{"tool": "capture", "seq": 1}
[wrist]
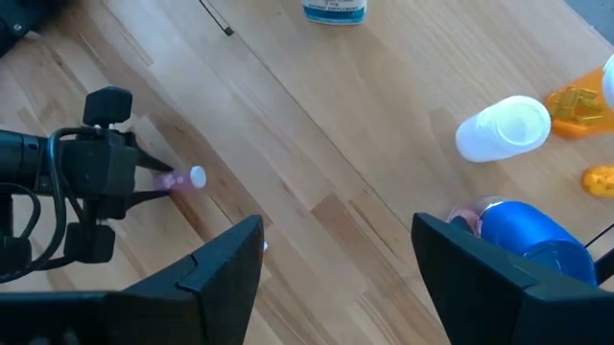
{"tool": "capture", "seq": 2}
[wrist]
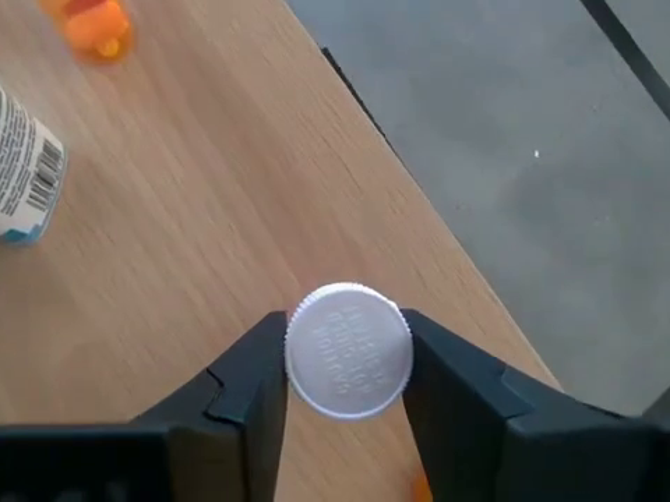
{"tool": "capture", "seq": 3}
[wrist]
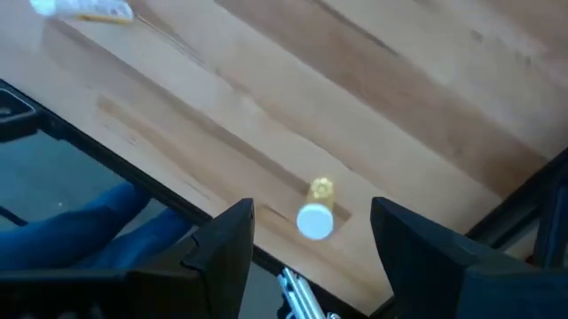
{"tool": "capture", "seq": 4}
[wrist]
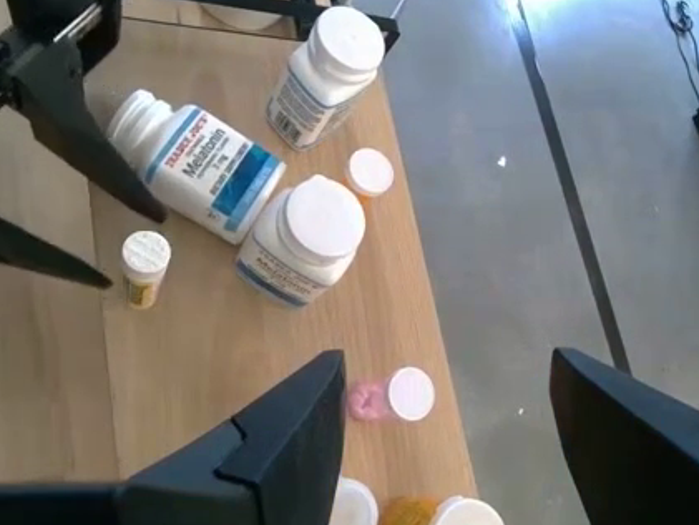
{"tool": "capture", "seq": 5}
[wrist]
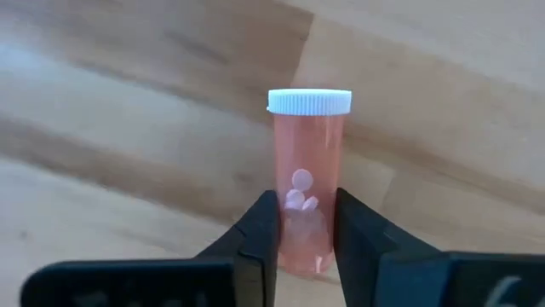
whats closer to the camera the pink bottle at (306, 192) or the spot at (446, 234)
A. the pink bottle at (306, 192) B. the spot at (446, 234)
A.
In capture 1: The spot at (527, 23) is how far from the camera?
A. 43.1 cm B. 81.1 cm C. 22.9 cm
C.
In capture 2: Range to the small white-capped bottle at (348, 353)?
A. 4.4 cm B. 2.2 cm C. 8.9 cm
C.
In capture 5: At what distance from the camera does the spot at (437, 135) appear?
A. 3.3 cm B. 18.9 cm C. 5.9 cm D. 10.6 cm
D.
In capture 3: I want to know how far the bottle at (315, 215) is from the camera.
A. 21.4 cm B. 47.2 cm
A.
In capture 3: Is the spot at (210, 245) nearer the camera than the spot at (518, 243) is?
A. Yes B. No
A.
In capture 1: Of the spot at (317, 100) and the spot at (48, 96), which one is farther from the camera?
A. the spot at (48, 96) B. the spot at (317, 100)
A.
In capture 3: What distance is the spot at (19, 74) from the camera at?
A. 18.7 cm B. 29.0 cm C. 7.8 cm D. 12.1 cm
B.
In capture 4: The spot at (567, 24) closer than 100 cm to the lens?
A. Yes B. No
B.
